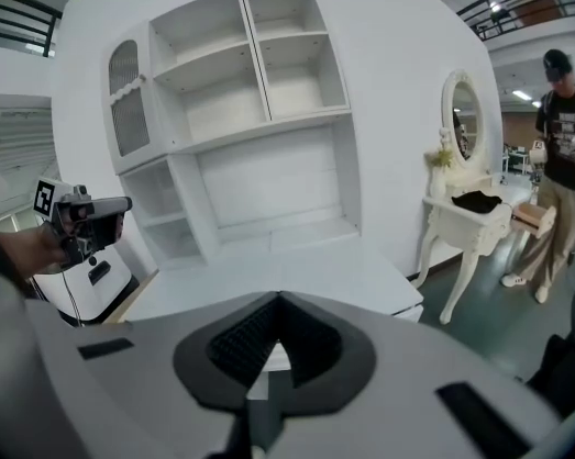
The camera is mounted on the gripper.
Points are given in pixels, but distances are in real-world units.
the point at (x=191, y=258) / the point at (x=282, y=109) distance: 859 millimeters.
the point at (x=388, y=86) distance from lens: 608 millimeters.
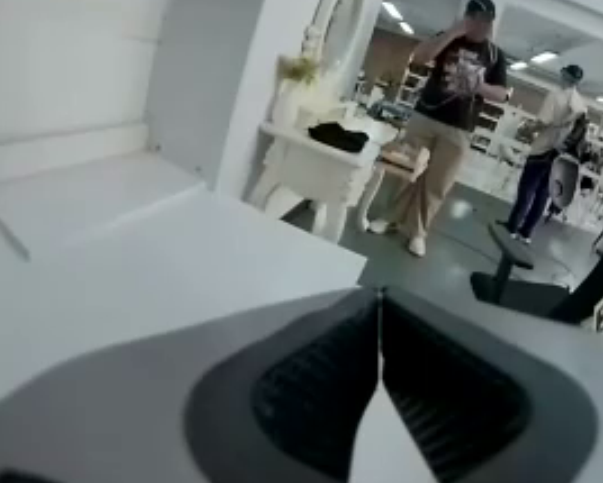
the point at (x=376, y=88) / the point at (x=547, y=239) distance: 3528 millimeters.
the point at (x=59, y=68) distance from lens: 513 millimeters.
